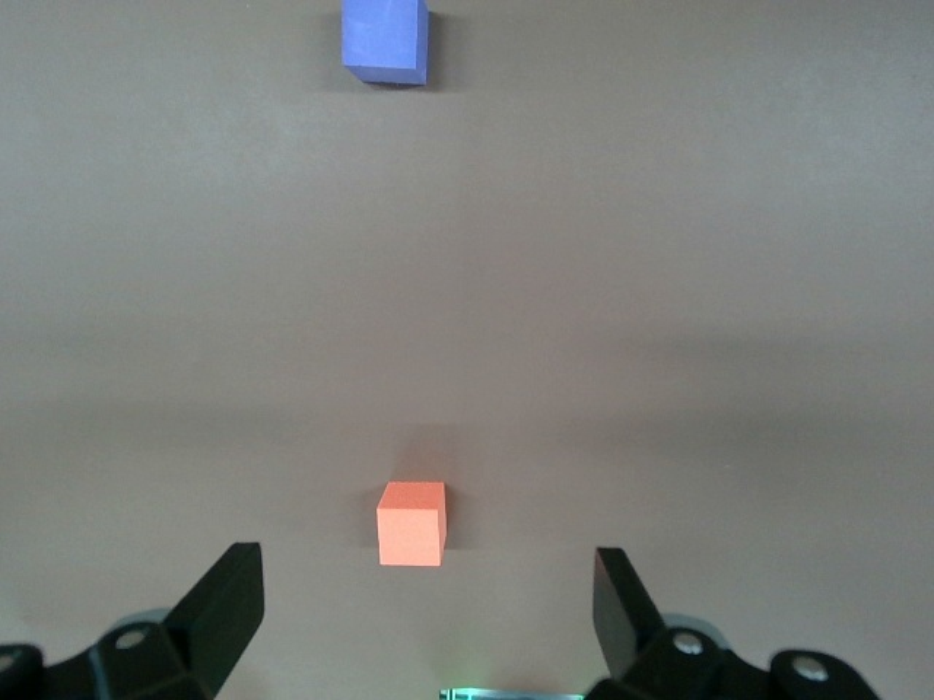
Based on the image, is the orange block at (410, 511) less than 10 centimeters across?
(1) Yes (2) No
1

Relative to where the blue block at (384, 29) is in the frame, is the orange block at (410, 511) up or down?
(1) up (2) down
2

